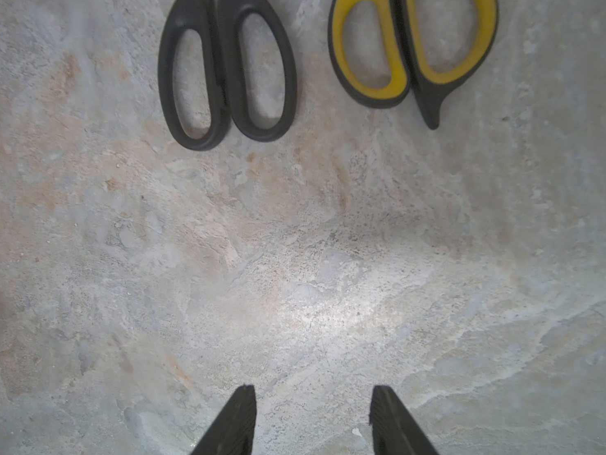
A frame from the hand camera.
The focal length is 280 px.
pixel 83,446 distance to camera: 9.2 inches
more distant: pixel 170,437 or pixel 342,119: pixel 170,437
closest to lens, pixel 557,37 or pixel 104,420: pixel 557,37
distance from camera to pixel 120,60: 6.3 inches
